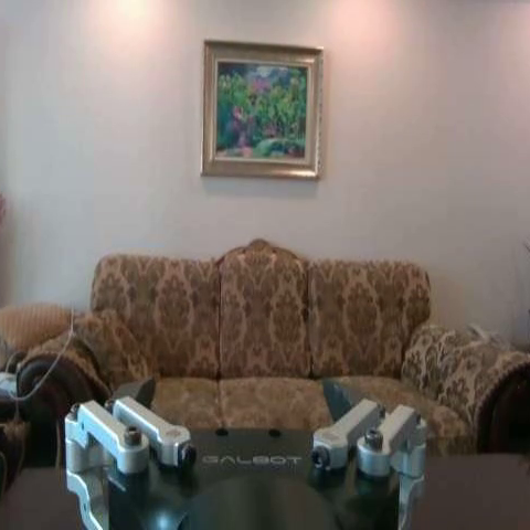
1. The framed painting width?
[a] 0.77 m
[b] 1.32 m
a
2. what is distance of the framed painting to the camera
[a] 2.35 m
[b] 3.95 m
a
